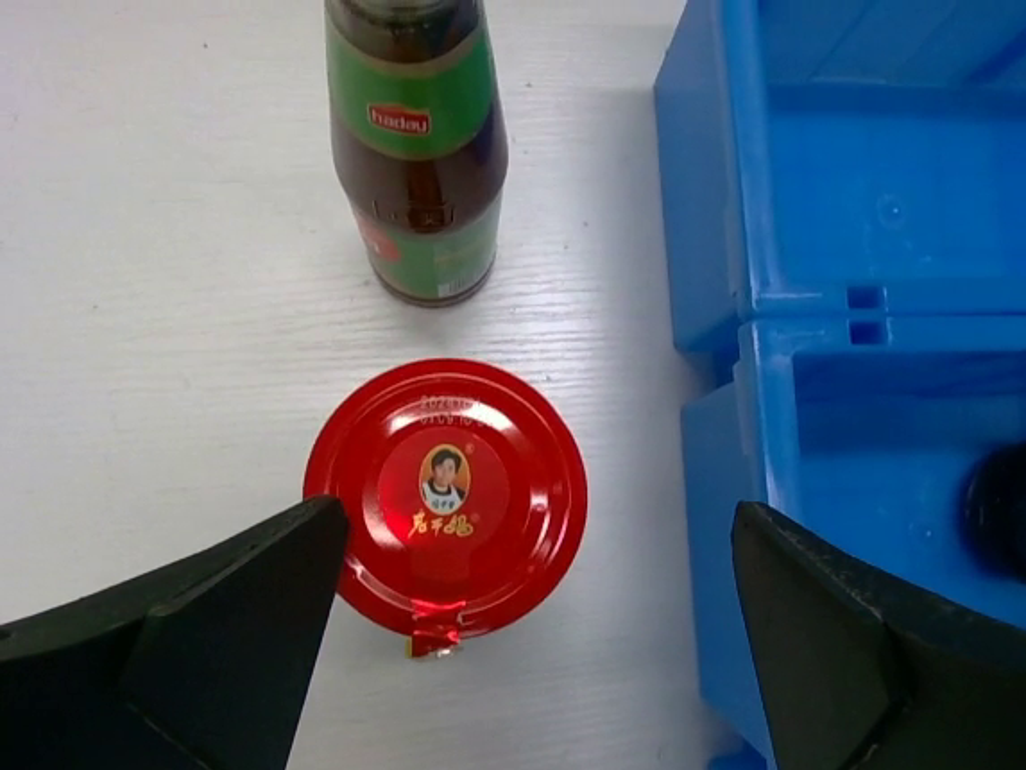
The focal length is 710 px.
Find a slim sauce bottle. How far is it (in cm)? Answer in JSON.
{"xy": [416, 153], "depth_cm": 17.4}
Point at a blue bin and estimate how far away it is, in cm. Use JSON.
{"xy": [860, 197], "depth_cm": 33.2}
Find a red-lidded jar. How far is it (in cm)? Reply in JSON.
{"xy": [444, 498], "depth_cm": 16.1}
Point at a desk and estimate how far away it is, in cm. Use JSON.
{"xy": [181, 359], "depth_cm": 28.5}
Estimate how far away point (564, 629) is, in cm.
29.7
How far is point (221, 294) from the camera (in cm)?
28.9
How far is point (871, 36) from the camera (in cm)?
29.7
